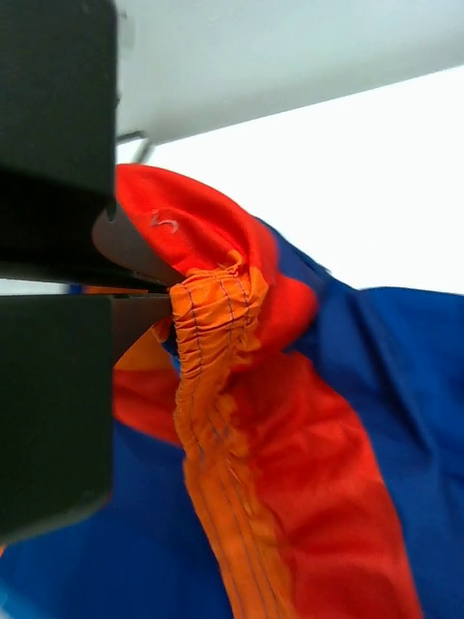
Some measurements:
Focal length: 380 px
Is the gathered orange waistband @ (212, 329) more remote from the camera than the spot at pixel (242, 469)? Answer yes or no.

no

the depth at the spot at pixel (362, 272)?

roughly 15.3 inches

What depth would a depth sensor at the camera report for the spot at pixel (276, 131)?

roughly 25.4 inches

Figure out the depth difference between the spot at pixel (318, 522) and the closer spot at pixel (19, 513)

roughly 6.6 inches

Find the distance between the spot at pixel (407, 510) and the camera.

roughly 7.5 inches

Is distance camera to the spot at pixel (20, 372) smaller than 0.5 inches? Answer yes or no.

no

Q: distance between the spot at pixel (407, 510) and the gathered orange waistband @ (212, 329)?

roughly 5.8 inches

